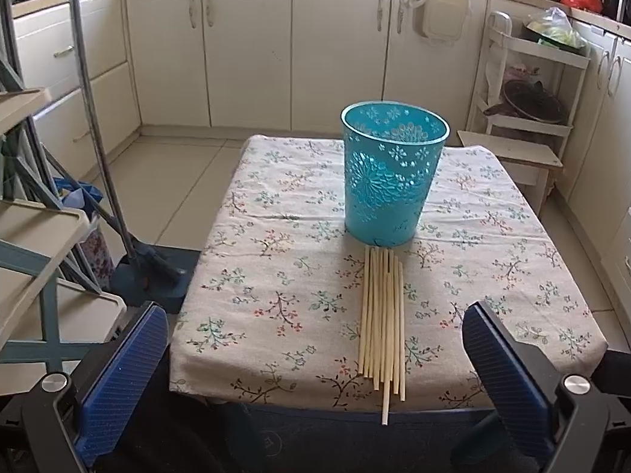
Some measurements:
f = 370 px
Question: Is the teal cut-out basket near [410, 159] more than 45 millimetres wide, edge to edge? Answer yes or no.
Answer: yes

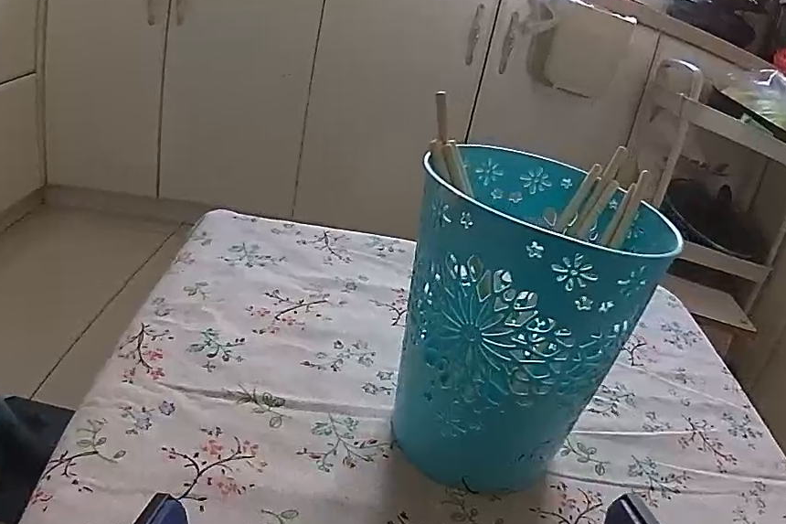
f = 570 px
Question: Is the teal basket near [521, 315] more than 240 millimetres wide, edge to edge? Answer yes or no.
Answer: no

